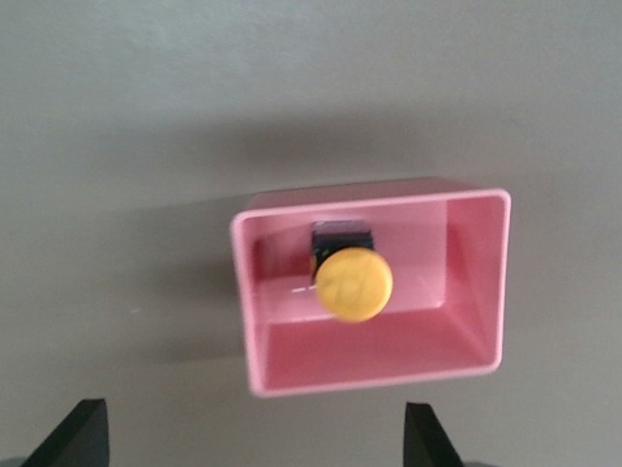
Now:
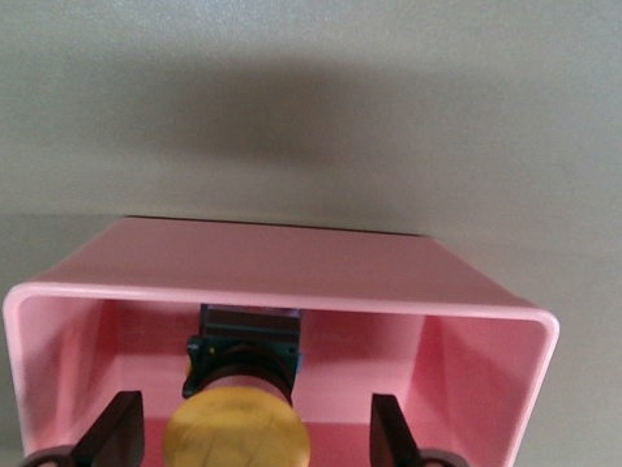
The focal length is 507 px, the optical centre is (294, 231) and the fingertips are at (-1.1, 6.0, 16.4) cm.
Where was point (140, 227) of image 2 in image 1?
[272, 195]
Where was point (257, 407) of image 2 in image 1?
[362, 255]
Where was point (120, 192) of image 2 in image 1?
[255, 179]
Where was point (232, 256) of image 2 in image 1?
[330, 195]
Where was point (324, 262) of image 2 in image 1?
[381, 190]
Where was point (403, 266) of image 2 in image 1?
[425, 186]
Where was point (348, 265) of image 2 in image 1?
[394, 189]
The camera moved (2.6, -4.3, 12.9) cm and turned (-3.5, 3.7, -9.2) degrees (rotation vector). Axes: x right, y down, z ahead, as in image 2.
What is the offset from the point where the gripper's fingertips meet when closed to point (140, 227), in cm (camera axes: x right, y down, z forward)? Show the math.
In image 1: (272, 195)
Lens distortion: small
Corrected for the turn = (272, 195) rotated by (3.5, -3.7, 9.2) degrees = (248, 158)
Parallax in x = 248 - 140 = 108 px
Pixels from centre = 248 - 294 = -46 px
Depth = (focal length · move right - pixels from centre · move ahead) / parallax = (507 · 2.6 - (-46) · 12.9) / 108 = (1318.2 - (-593.4)) / 108 = 1911.6 / 108 = 17.7 cm
Right of the camera = (x - centre x) · depth / focal length = (140 - 294) · 17.7 / 507 = -5.4 cm
Down from the camera = (y - centre y) · depth / focal length = (227 - 231) · 17.7 / 507 = -0.1 cm
From the fingertips = (right, down, depth) - fingertips = (-5.4, -0.1, 17.7) - (-1.1, 6.0, 16.4) = (-4.3, -6.1, 1.3) cm
Between the fingers? no
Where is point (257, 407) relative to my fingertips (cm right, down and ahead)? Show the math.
In image 1: (362, 255)
Lens distortion: small
Corrected for the turn = (362, 255) rotated by (3.5, -3.7, 9.2) degrees = (327, 232)
Parallax in y = 232 - 407 = -175 px
Pixels from centre = 232 - 231 = 1 px
Depth = (focal length · move down - pixels from centre · move ahead) / parallax = (507 · (-4.3) - 1 · 12.9) / (-175) = (-2180.1 - 12.9) / (-175) = -2193 / (-175) = 12.5 cm
Right of the camera = (x - centre x) · depth / focal length = (257 - 294) · 12.5 / 507 = -0.9 cm
Down from the camera = (y - centre y) · depth / focal length = (407 - 231) · 12.5 / 507 = 4.3 cm
From the fingertips = (right, down, depth) - fingertips = (-0.9, 4.3, 12.5) - (-1.1, 6.0, 16.4) = (0.2, -1.7, -3.9) cm
Between the fingers? no
